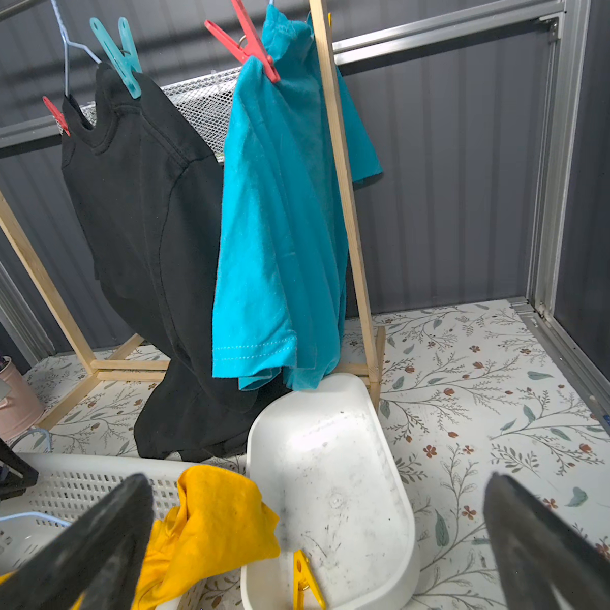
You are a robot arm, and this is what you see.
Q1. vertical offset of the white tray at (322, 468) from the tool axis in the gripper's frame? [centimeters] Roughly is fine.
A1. down: 29 centimeters

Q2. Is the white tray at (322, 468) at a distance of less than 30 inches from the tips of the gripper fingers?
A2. yes

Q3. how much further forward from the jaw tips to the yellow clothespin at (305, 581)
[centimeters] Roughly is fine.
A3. roughly 12 centimeters

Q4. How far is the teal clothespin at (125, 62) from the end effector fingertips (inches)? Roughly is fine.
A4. roughly 14 inches

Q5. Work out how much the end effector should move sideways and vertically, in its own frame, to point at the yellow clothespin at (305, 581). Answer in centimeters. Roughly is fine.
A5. left: 2 centimeters, then down: 29 centimeters

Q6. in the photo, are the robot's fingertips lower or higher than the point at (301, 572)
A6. higher

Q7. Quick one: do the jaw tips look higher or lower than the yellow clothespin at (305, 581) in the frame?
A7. higher

